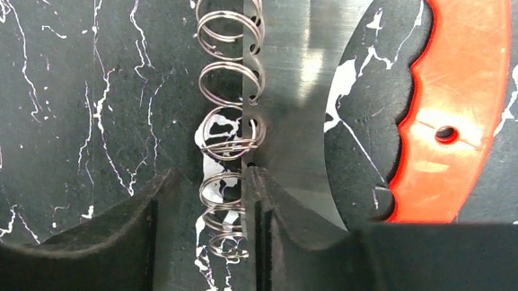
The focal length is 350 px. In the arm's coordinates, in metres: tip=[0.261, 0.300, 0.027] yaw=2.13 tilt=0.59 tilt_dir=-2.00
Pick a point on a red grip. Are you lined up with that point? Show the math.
Red grip: at (449, 125)
Spot straight below the gripper: (221, 161)
Error right in the picture: about 0.085 m
Error up in the picture: about 0.029 m
Picture right, in the arm's axes = (cos(yaw), sin(yaw)) = (cos(2.13), sin(2.13)) = (-0.531, 0.848)
Picture up, in the arm's axes = (-sin(yaw), cos(yaw)) = (-0.848, -0.531)
Move = error right * picture right + error up * picture up = 0.085 * (-0.531, 0.848) + 0.029 * (-0.848, -0.531) = (-0.070, 0.057) m
Goal = tip + move = (0.261, 0.300) + (-0.070, 0.057) = (0.191, 0.357) m
Length of the move = sqrt((-0.070)^2 + 0.057^2) = 0.090 m
Lined up (within 0.02 m)? 0.090 >= 0.02, so no
